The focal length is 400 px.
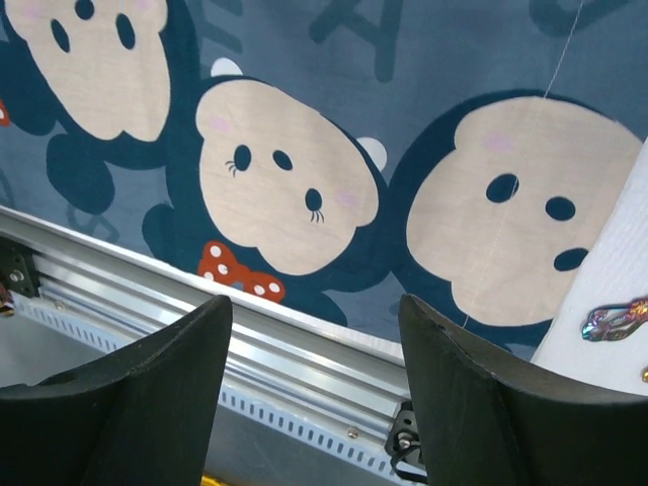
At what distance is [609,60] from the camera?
175 millimetres

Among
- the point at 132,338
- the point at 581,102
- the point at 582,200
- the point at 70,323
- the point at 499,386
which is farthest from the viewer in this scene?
the point at 70,323

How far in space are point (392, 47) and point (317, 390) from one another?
0.290 meters

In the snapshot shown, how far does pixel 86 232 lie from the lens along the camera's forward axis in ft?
1.212

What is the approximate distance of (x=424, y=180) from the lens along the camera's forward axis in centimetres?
23.2

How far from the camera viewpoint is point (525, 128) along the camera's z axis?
0.199m

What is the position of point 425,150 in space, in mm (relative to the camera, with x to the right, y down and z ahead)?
(57, -54, 223)

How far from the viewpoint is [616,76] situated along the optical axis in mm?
177

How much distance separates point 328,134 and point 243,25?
0.077 m

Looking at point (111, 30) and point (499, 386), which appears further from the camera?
point (111, 30)

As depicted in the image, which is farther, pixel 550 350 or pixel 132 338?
pixel 132 338

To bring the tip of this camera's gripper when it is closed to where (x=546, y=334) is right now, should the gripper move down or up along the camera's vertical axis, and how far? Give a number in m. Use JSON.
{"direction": "down", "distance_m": 0.037}

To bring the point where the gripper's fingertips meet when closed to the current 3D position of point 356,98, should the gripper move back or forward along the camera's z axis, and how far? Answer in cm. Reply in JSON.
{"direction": "forward", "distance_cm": 7.4}

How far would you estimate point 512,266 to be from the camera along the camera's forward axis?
238mm

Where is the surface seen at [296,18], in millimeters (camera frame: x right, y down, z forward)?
(-15, -123, 212)

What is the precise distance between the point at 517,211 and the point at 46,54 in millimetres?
336

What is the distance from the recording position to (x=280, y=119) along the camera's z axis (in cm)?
24.4

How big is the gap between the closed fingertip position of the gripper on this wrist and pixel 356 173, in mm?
118

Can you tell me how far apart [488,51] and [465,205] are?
0.267 ft

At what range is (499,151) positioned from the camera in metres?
0.209

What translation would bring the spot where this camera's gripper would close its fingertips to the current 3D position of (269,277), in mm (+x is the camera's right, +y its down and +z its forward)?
(-39, 5, 163)

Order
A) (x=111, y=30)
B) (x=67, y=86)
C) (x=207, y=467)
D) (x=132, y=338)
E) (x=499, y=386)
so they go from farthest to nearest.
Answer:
1. (x=207, y=467)
2. (x=132, y=338)
3. (x=67, y=86)
4. (x=111, y=30)
5. (x=499, y=386)

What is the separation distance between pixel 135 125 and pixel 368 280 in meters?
0.202

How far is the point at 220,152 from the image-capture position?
0.272 m

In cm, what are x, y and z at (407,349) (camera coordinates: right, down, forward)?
(2.8, 3.5, 13.5)

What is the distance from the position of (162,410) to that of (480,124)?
0.641ft

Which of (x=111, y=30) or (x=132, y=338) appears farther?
(x=132, y=338)
